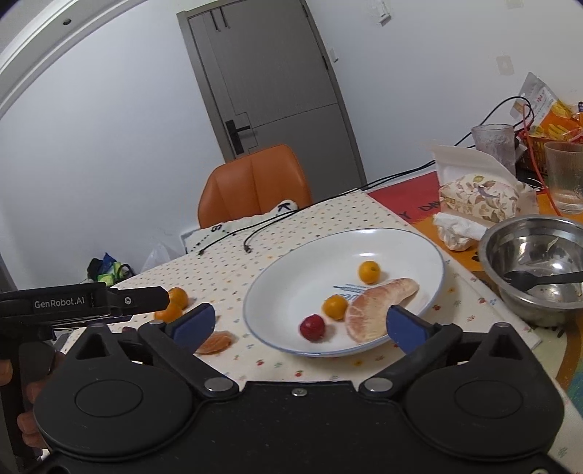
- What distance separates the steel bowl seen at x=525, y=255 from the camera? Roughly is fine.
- Estimated at 0.21 m.
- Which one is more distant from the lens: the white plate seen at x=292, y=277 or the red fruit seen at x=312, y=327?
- I'd go with the white plate.
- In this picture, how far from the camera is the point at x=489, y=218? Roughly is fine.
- It's 0.29 m away.
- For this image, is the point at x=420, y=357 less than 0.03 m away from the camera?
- nope
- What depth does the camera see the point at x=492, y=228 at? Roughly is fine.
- Around 0.23 m.
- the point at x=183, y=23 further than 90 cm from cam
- yep
